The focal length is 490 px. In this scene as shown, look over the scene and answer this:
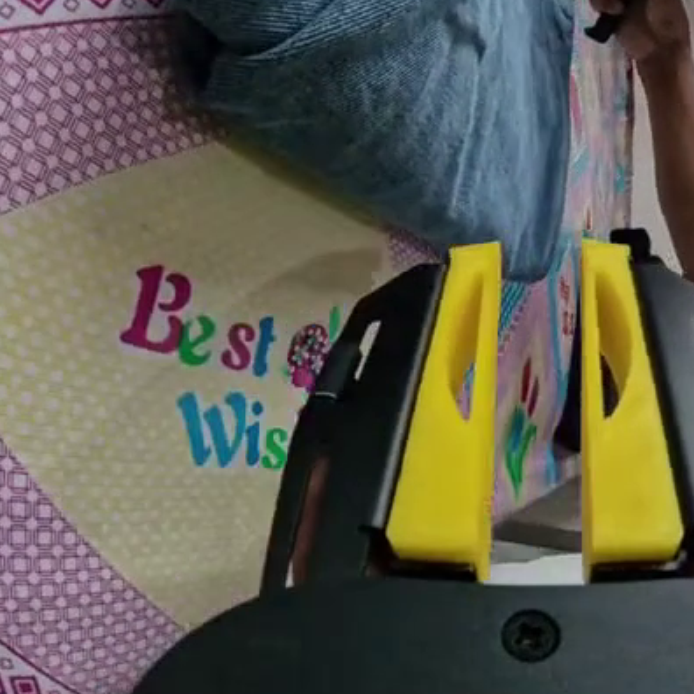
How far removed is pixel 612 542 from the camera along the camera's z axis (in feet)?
0.20

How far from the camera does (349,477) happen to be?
80mm

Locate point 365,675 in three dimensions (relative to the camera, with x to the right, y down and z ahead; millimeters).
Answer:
(-1, 38, 52)

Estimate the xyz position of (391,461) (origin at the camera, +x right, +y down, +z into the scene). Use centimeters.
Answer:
(0.6, 1.8, 8.0)

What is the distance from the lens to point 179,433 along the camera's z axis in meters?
0.16

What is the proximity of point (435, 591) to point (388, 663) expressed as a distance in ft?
0.04

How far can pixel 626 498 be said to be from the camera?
6.3 cm

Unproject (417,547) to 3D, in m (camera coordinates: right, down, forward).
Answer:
(0.008, 0.029, 0.070)

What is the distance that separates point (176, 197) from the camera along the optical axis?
14.5 centimetres

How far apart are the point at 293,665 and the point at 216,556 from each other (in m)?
0.13

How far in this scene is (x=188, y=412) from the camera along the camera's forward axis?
0.522ft

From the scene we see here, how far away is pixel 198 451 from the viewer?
163 mm

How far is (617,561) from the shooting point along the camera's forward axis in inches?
2.35

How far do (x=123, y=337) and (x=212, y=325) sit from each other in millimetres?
32

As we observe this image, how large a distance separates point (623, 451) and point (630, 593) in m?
0.03

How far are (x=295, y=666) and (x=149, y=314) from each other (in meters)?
0.11

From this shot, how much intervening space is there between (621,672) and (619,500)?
2.8cm

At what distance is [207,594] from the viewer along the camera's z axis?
167mm
